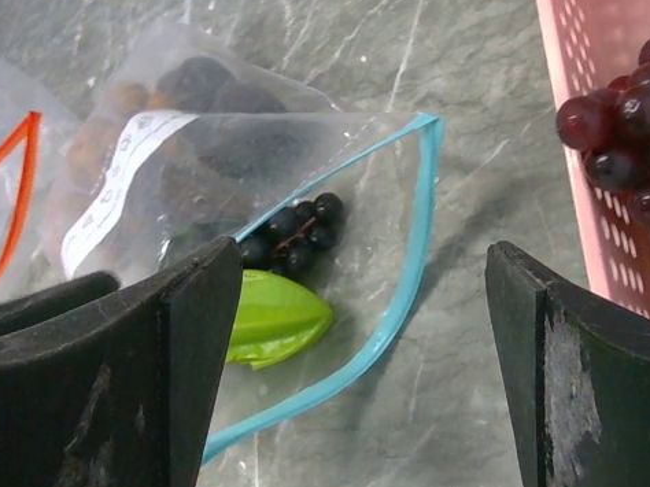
<question>Compared with the spot now at the image centre, does the blue zip strip slip out of the picture earlier or later when the camera turns right? Answer in JSON.</question>
<answer>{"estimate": "later"}</answer>
<question>Sharing only one half of the picture, left or right, which half would mostly show the blue zip strip? Answer in JSON.</question>
<answer>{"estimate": "right"}</answer>
